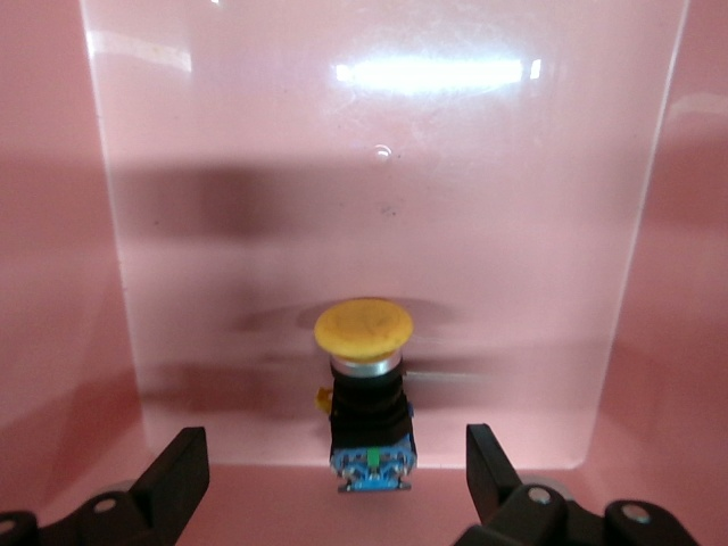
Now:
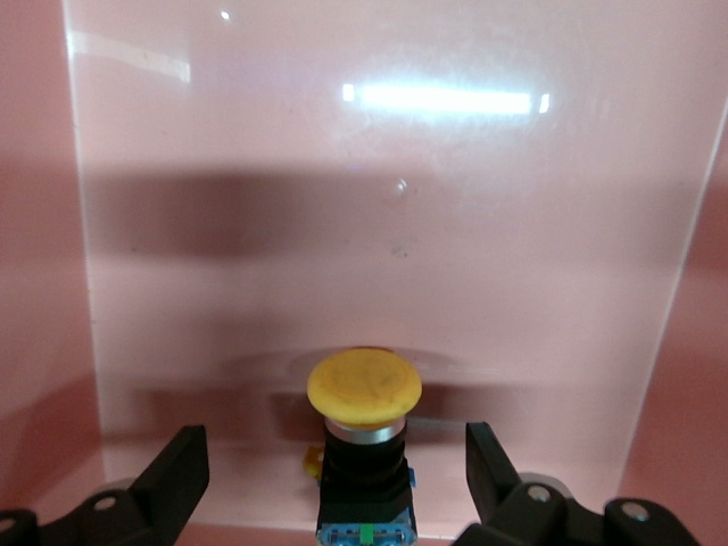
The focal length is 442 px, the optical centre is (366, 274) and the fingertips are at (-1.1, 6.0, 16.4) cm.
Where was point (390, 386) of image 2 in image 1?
[385, 325]
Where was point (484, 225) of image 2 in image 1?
[461, 184]
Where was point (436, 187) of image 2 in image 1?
[416, 151]
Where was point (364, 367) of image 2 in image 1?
[362, 313]
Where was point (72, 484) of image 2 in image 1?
[115, 453]
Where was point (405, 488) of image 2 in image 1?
[404, 417]
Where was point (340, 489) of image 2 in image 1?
[347, 418]
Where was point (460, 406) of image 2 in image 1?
[450, 359]
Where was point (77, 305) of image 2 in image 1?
[111, 282]
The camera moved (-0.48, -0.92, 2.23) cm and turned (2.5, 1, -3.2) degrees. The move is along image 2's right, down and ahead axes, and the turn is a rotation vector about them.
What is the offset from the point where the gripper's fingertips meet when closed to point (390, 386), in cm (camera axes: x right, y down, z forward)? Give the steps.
Match in image 1: (385, 325)
Lens distortion: small
Without the rotation = (385, 325) rotated by (-2.5, -1, 3.2) degrees = (374, 345)
Shift in y = 345 − 386 = -41 px
Pixels from centre = 345 − 274 = 71 px
Depth = (focal length × move down − pixels from centre × move ahead) / shift = (442 × (-0.92) − 71 × 2.23) / (-41) = (-406.64 − 158.33) / (-41) = -564.97 / (-41) = 13.8 cm
Right of the camera = (x − centre x) × depth / focal length = (390 − 366) × 13.8 / 442 = 0.7 cm
Down from the camera = (y − centre y) × depth / focal length = (386 − 274) × 13.8 / 442 = 3.5 cm
From the fingertips = (right, down, depth) − fingertips = (0.7, 3.5, 13.8) − (-1.1, 6.0, 16.4) = (1.8, -2.5, -2.6) cm
Between the fingers? no
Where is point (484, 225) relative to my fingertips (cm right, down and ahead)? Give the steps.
Match in image 1: (461, 184)
Lens distortion: small
Without the rotation = (461, 184) rotated by (-2.5, -1, 3.2) degrees = (457, 209)
Shift in x = 457 − 484 = -27 px
Pixels from centre = 457 − 366 = 91 px
Depth = (focal length × move right − pixels from centre × move ahead) / shift = (442 × (-0.48) − 91 × 2.23) / (-27) = (-212.16 − 202.93) / (-27) = -415.09 / (-27) = 15.4 cm
Right of the camera = (x − centre x) × depth / focal length = (484 − 366) × 15.4 / 442 = 4.1 cm
Down from the camera = (y − centre y) × depth / focal length = (225 − 274) × 15.4 / 442 = -1.7 cm
From the fingertips = (right, down, depth) − fingertips = (4.1, -1.7, 15.4) − (-1.1, 6.0, 16.4) = (5.2, -7.7, -1.0) cm
Between the fingers? no
